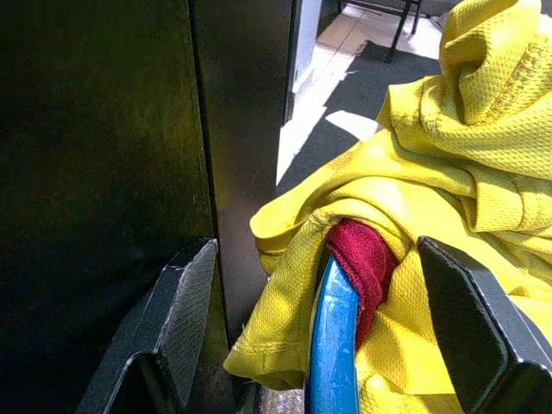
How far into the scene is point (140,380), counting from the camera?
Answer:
That's 6.8 cm.
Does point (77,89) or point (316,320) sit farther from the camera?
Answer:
Farther: point (316,320)
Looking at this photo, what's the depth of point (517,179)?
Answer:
12.2 cm, roughly.
